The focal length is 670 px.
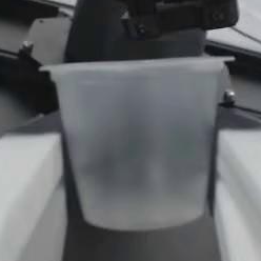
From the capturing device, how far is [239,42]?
81.0cm

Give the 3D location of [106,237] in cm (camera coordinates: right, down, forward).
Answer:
(-1.5, 6.7, 42.7)

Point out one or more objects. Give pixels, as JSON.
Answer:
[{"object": "cup", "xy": [139, 144]}]

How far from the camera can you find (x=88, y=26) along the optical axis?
1.869 ft

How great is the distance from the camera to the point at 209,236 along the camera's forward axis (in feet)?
1.49

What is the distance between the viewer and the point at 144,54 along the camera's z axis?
0.54 metres

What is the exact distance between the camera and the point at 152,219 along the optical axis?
0.11m

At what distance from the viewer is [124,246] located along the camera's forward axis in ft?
1.39

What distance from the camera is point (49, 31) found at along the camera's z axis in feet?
2.08

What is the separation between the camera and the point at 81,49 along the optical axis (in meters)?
0.58
